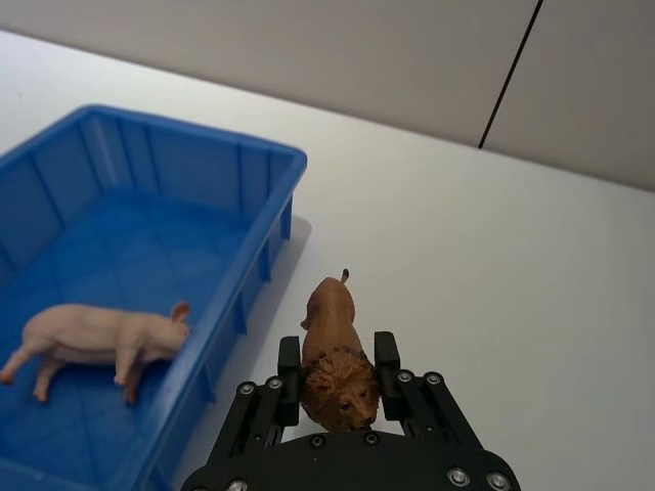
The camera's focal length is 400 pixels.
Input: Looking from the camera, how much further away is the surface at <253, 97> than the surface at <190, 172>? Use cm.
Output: 18.2
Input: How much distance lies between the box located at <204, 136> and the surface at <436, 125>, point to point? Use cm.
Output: 29.7
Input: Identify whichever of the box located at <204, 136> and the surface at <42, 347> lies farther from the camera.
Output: box located at <204, 136>
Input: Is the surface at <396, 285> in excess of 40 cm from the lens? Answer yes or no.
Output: no
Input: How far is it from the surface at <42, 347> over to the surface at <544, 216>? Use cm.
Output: 41.7
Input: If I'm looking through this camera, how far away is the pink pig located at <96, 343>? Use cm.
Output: 20.8
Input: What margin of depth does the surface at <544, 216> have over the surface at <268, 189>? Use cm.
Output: 8.2
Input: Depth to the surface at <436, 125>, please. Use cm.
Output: 48.1
